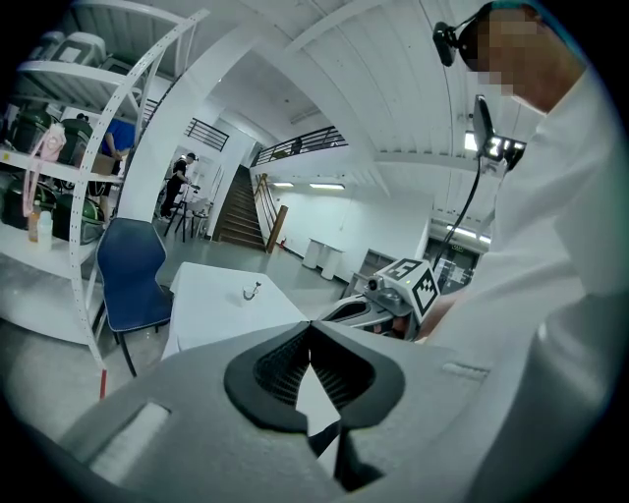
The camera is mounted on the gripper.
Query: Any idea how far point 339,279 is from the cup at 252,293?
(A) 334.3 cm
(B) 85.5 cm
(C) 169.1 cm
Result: (A) 334.3 cm
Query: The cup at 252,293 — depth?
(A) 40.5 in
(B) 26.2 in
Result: (B) 26.2 in
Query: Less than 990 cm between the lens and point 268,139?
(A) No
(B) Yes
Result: (B) Yes
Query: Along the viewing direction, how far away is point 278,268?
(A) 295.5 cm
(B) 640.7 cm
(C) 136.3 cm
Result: (A) 295.5 cm
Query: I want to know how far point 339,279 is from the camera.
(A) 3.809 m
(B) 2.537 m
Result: (A) 3.809 m
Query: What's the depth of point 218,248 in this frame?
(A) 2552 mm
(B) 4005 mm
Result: (A) 2552 mm
